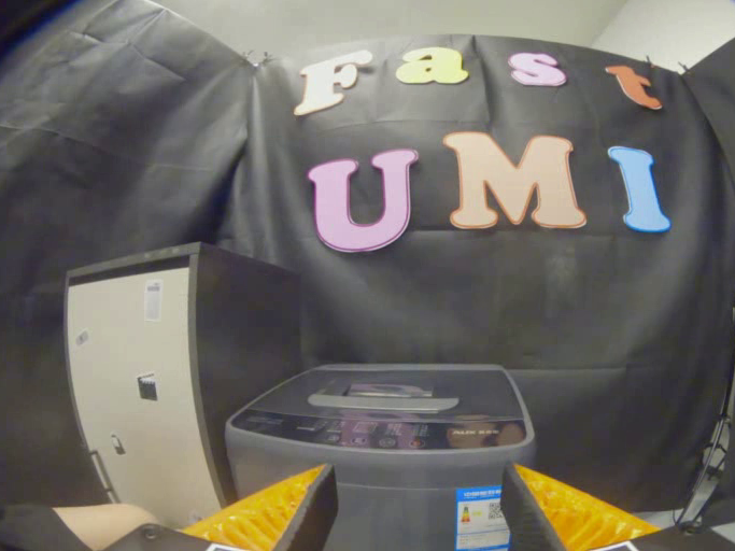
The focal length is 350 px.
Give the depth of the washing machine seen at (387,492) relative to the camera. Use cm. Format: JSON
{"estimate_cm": 28.0}
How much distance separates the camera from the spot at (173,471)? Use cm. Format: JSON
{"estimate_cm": 34.9}
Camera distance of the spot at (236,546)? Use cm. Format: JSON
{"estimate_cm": 6.6}
